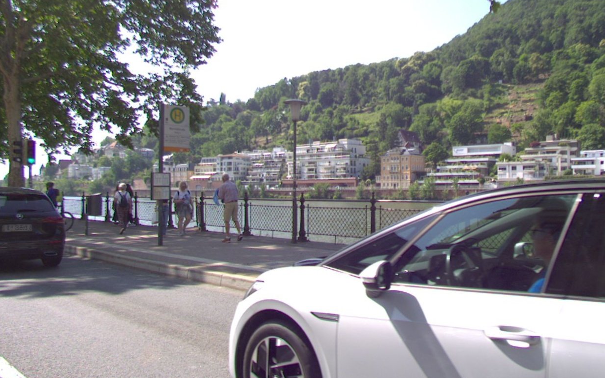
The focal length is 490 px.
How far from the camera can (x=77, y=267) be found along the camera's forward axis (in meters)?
11.3

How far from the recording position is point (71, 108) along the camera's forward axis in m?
30.4

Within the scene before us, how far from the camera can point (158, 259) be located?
10.7m

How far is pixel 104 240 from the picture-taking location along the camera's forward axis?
16.4 m

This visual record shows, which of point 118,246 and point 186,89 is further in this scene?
point 186,89

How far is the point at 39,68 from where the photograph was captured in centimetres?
2407

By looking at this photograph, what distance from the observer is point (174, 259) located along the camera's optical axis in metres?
10.9

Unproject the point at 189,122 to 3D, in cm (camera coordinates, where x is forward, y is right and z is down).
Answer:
(1293, -284, -167)

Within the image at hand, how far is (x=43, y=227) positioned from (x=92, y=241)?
6.59 m

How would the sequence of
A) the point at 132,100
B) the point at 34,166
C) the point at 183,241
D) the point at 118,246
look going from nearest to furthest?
the point at 118,246 → the point at 183,241 → the point at 34,166 → the point at 132,100

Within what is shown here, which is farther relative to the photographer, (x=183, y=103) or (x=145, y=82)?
(x=145, y=82)

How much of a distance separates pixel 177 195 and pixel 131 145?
9.75m

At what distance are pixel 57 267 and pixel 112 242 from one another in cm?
579

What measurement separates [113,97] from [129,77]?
10.7ft

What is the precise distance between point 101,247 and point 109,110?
1533cm

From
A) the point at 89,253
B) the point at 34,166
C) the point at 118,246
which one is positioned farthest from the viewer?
the point at 34,166

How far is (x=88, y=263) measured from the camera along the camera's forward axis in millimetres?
11715

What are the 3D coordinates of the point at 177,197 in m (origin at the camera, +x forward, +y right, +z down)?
(15.66, -3.77, 0.22)

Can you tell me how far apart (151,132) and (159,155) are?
1308 cm

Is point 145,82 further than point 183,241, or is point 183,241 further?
point 145,82

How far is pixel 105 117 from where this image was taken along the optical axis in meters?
22.6

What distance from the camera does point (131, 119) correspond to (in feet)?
80.5

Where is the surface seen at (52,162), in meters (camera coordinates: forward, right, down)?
(32.87, -15.59, -1.66)
